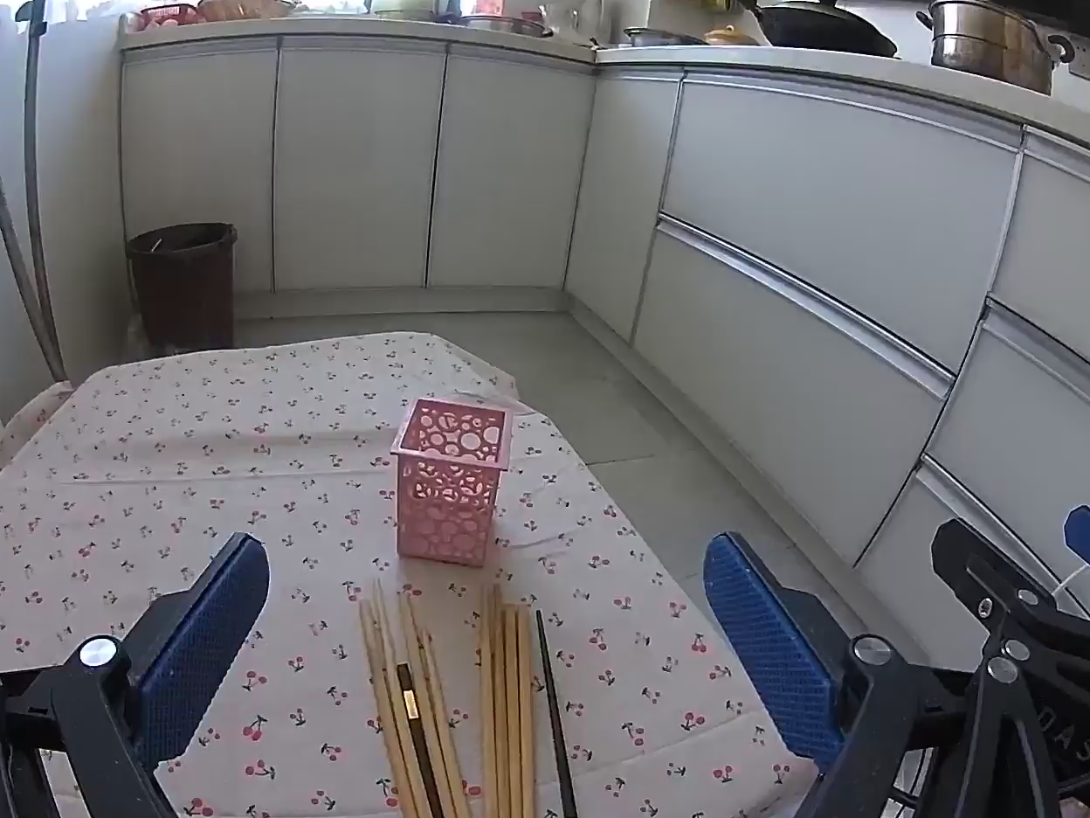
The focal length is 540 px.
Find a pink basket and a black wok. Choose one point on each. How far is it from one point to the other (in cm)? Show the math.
Pink basket: at (452, 511), depth: about 36.7 cm
Black wok: at (826, 25), depth: about 73.3 cm
Offset in the image plane: about 107.4 cm
Depth offset = 73.3 - 36.7 = 36.6 cm
Distance = sqrt(offset in the image plane^2 + depth offset^2) = sqrt(107.4^2 + 36.6^2) = 113.5 cm
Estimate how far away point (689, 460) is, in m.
1.00
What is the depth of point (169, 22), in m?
0.90
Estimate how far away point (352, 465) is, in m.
0.48
